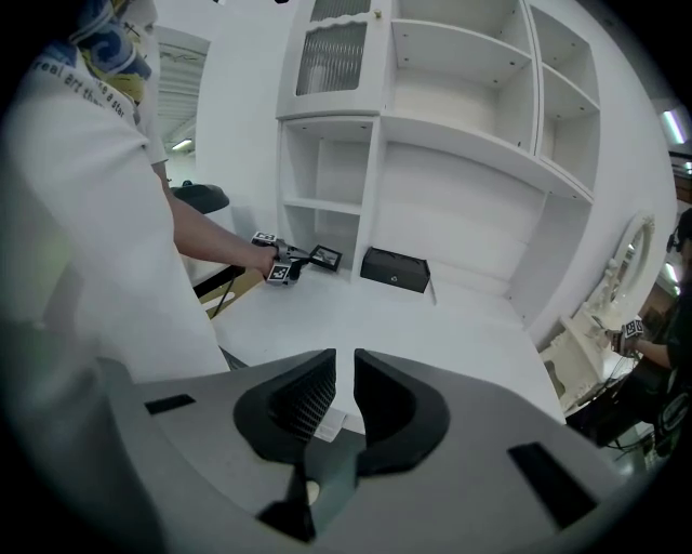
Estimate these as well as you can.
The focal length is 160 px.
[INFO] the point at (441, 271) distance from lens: 64.3 centimetres.
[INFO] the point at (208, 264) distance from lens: 61.4 centimetres.
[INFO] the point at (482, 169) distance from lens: 43.0 centimetres.
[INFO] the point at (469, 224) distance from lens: 53.4 centimetres.
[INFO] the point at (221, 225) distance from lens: 65.2 centimetres.
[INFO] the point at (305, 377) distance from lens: 7.4 centimetres.
